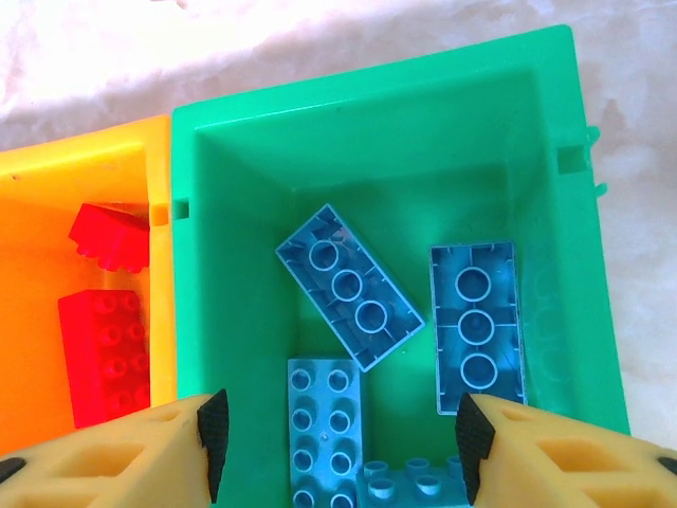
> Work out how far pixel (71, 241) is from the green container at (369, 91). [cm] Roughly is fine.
around 18 cm
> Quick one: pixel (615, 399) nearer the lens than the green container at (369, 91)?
yes
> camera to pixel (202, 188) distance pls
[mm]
around 134 mm
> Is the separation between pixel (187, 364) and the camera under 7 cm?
no
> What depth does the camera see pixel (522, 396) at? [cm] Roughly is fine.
around 15 cm
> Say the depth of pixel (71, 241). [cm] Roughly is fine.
around 22 cm
